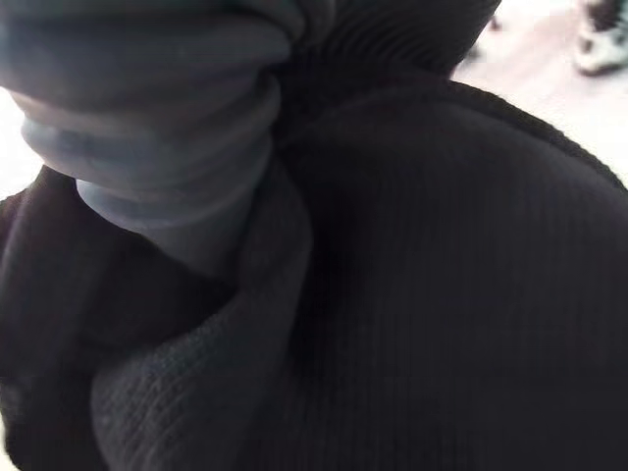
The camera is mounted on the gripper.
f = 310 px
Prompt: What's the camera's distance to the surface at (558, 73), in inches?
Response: Around 23.4 in.

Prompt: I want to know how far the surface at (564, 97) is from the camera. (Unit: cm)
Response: Approximately 54.8 cm.

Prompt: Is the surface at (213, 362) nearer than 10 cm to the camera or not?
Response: yes

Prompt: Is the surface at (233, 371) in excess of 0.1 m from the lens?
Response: no

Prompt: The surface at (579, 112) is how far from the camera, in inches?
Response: I'd say 20.1 in.

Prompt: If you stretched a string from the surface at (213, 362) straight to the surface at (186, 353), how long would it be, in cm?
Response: About 0.6 cm.

